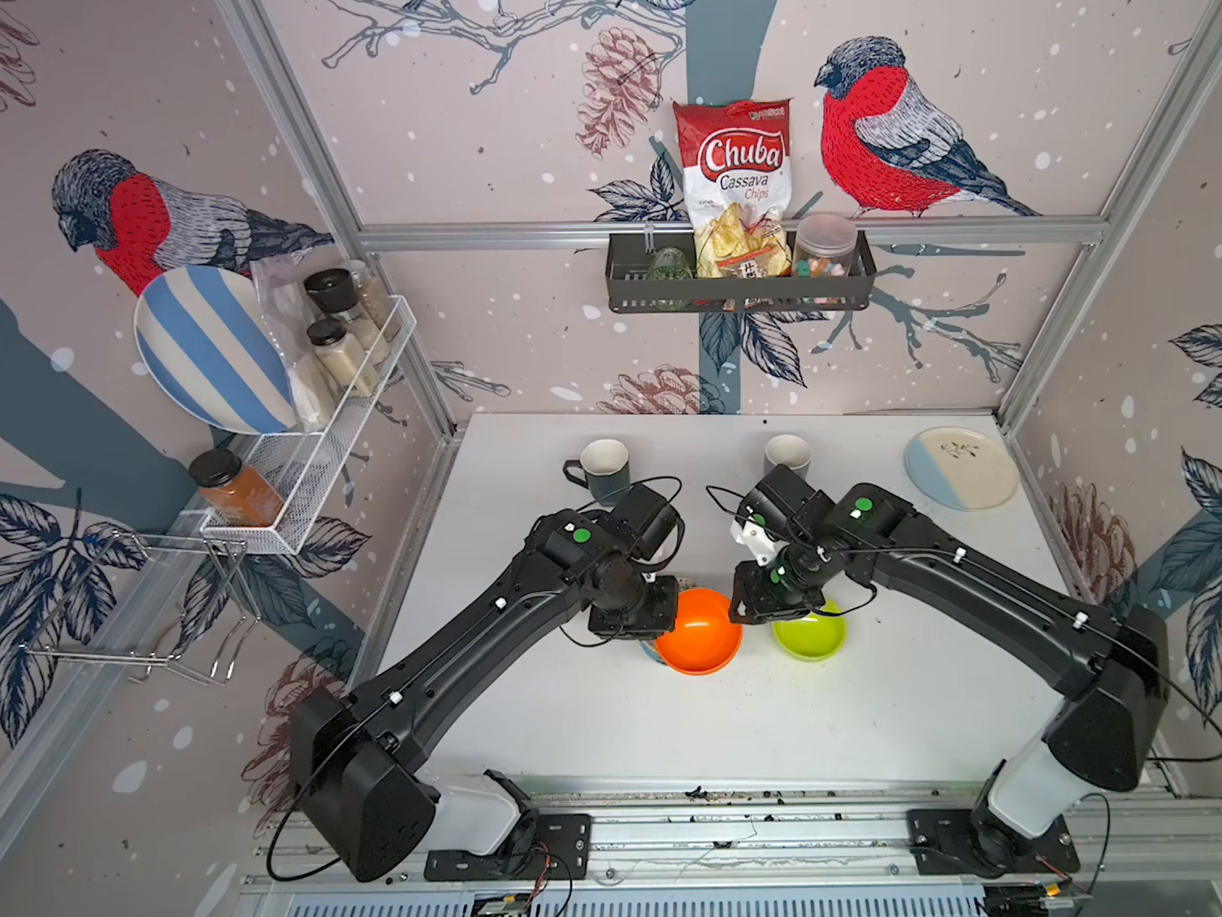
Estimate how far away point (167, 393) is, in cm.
62.2
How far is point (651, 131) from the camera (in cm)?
86.7
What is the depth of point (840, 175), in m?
0.92
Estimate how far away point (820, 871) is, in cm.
73.5
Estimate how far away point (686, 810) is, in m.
0.79
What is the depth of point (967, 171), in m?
0.91
